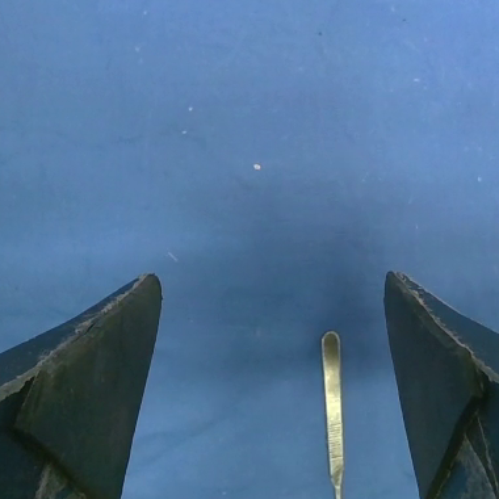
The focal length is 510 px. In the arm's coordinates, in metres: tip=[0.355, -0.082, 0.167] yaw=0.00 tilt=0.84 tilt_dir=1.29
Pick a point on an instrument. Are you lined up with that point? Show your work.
Instrument: pixel (331, 415)
Spot straight below the gripper: (207, 228)
Error right in the picture ≈ 0.076 m
Error up in the picture ≈ -0.119 m
Picture right, in the arm's axes = (cos(yaw), sin(yaw)) = (cos(0.00), sin(0.00)) = (1.000, 0.000)
Picture up, in the arm's axes = (-sin(yaw), cos(yaw)) = (0.000, 1.000)
Move = error right · picture right + error up · picture up = 0.076 · (1.000, 0.000) + (-0.119) · (0.000, 1.000) = (0.076, -0.119) m
Goal = tip + move = (0.355, -0.082) + (0.076, -0.119) = (0.431, -0.201) m
Length of the move = √(0.076² + (-0.119)²) = 0.141 m
Lined up (within 0.02 m)? 0.141 ≥ 0.02, so no
